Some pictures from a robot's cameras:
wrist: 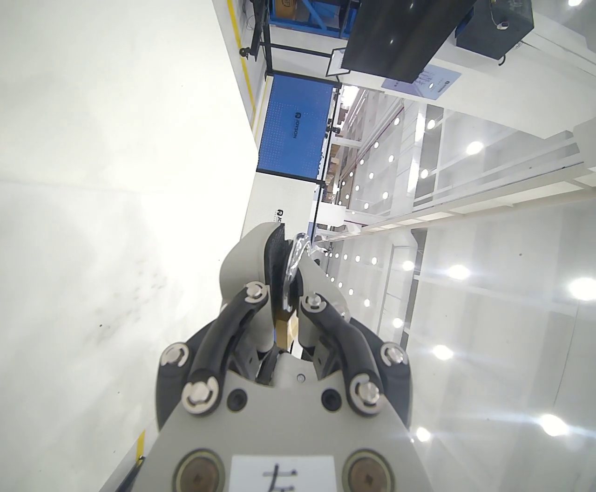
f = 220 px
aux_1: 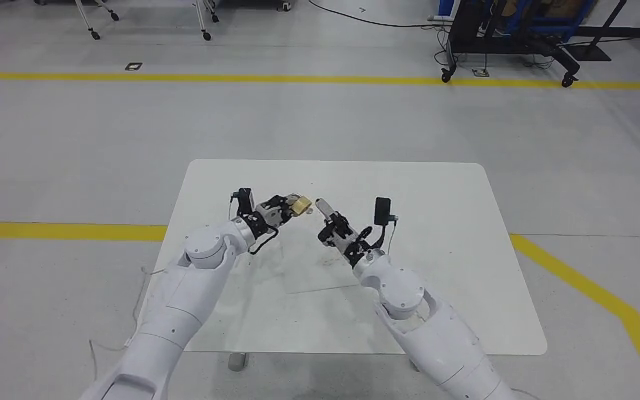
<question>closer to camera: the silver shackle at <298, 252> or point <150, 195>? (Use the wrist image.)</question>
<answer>silver shackle at <298, 252></answer>
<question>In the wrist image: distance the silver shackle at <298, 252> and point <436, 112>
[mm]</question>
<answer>5611</answer>
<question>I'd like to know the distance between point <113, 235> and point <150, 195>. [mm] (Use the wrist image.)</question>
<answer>56</answer>
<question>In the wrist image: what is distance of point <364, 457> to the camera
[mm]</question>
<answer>49</answer>
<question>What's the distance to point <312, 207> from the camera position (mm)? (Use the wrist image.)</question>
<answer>3178</answer>
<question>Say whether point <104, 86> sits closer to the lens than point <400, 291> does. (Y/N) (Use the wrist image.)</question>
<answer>Y</answer>
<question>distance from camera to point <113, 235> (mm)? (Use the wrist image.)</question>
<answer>182</answer>
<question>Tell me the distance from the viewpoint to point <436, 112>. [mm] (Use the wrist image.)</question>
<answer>4155</answer>
